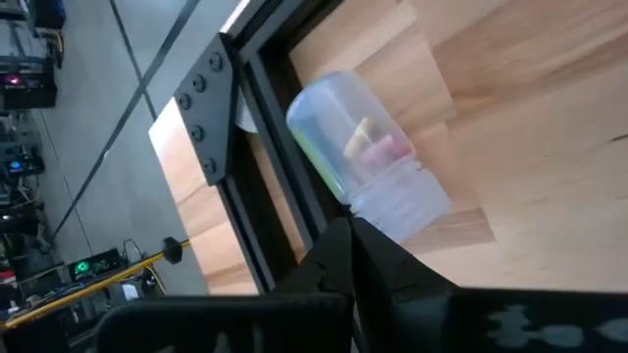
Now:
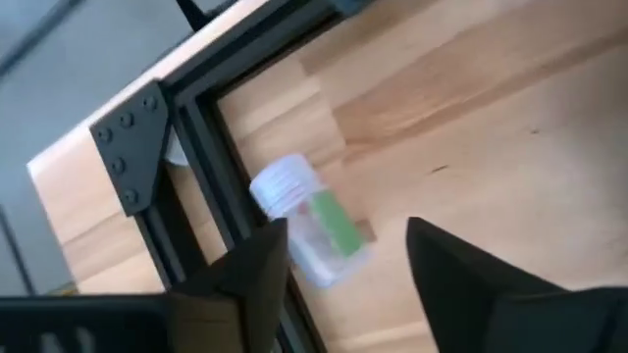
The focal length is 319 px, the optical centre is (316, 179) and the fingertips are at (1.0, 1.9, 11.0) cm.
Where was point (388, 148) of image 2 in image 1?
[520, 103]
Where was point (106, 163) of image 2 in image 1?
[188, 130]
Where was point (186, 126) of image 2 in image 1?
[252, 86]
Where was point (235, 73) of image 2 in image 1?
[298, 17]
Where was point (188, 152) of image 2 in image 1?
[256, 118]
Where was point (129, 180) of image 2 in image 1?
[206, 149]
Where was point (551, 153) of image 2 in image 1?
out of view
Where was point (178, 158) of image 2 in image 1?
[247, 124]
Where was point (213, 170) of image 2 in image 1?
[281, 139]
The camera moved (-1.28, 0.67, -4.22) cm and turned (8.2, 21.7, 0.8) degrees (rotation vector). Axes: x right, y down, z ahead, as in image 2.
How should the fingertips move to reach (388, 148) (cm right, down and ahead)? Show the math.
In image 1: (520, 103)
Lens distortion: small, but the shift is too small to rely on once the turn is undone
Depth ≈ 15.8 cm
Right of the camera = (x − centre x) × depth / focal length = (388 − 316) × 15.8 / 319 = 3.6 cm
Down from the camera = (y − centre y) × depth / focal length = (148 − 179) × 15.8 / 319 = -1.5 cm
Offset = (right, down, depth) − fingertips = (3.6, -1.5, 15.8) − (1.0, 1.9, 11.0) = (2.6, -3.4, 4.8) cm
Between the fingers? no
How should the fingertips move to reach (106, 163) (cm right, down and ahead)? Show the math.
In image 1: (188, 130)
Lens distortion: small
Corrected for the turn = (188, 130) rotated by (-8.2, -21.7, -0.8) degrees = (15, 173)
Disparity in x = 15 − 106 = -91 px
Pixels from centre = 15 − 316 = -301 px
Depth = (focal length × move right − pixels from centre × move ahead) / disparity = (319 × (-1.28) − (-301) × (-4.22)) / (-91) = (-408.32 − 1270.22) / (-91) = -1678.54 / (-91) = 18.4 cm
Right of the camera = (x − centre x) × depth / focal length = (106 − 316) × 18.4 / 319 = -12.1 cm
Down from the camera = (y − centre y) × depth / focal length = (163 − 179) × 18.4 / 319 = -0.9 cm
Offset = (right, down, depth) − fingertips = (-12.1, -0.9, 18.4) − (1.0, 1.9, 11.0) = (-13.1, -2.8, 7.4) cm
Between the fingers? no
